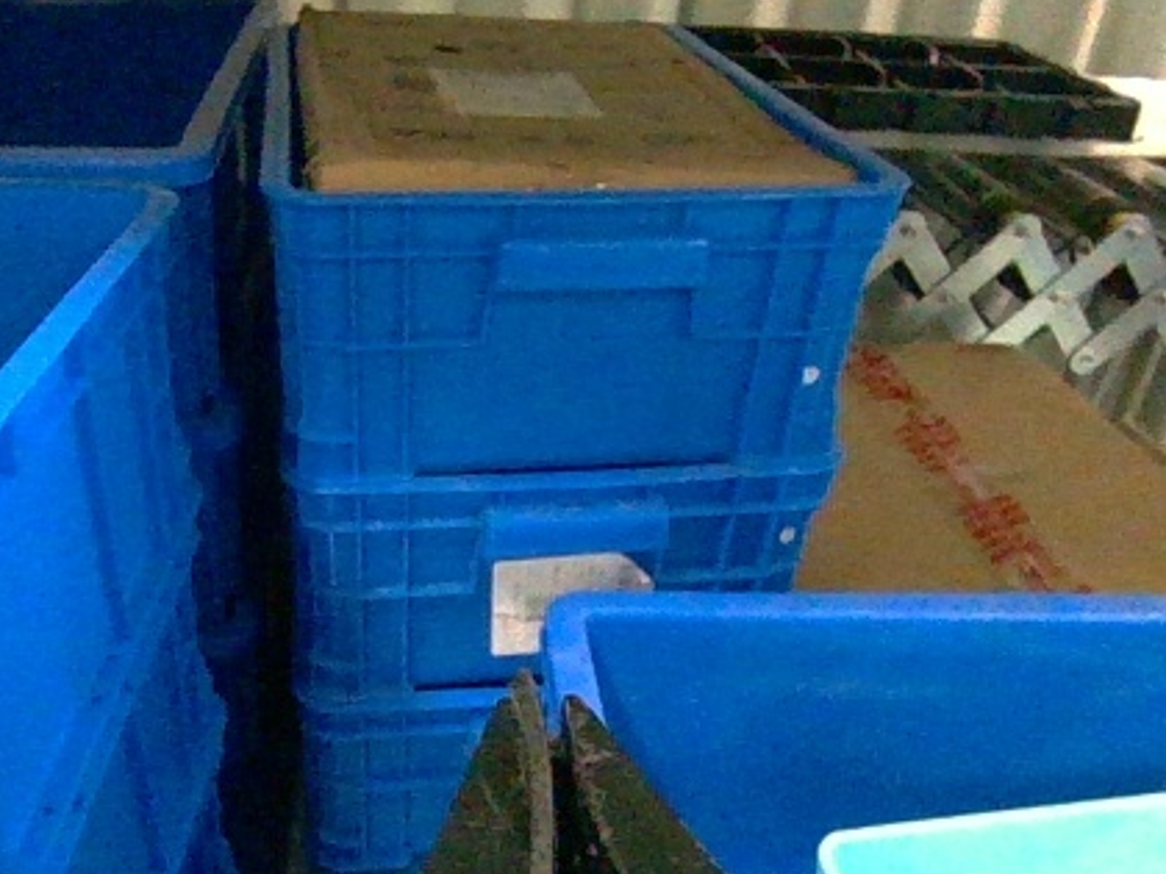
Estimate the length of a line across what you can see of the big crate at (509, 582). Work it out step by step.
True size ≈ 29.6 cm
Edges: (297, 591), (796, 570)
Size in pixels = √((796 − 297)² + (591 − 570)²) = 499 px
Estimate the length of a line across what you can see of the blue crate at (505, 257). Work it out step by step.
True size ≈ 30.2 cm
Edges: (275, 256), (869, 260)
Size in pixels = √((869 − 275)² + (260 − 256)²) = 594 px
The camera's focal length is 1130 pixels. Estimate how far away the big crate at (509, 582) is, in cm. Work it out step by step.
Depth = focal length × true size ÷ size in pixels = 1130 × 29.6 ÷ 499 = 67.0 cm
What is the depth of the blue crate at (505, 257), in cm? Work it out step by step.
Depth = focal length × true size ÷ size in pixels = 1130 × 30.2 ÷ 594 = 57.5 cm
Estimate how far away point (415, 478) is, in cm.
60.8
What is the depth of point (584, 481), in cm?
61.5
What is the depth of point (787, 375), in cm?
60.9
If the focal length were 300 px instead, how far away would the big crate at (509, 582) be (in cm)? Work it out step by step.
Depth = focal length × true size ÷ size in pixels = 300 × 29.6 ÷ 499 = 17.8 cm
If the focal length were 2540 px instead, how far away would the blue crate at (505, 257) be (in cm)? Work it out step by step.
Depth = focal length × true size ÷ size in pixels = 2540 × 30.2 ÷ 594 = 129.1 cm
